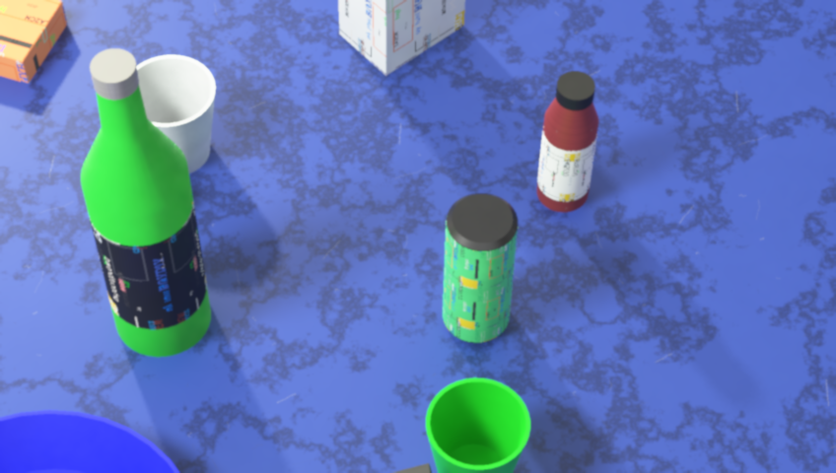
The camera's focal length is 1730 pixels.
> Is pixel (515, 168) more in the foreground than the can at (479, 266)? Answer yes or no.
no
> How far does the bottle at (568, 144) lie from the point of view of this shot?
approximately 1.37 m
> Depth difference? pixel (68, 160) vs. pixel (62, 427).
approximately 0.19 m
> How much is the distance from the cup at (177, 101) to the bottle at (568, 144)?
approximately 0.34 m
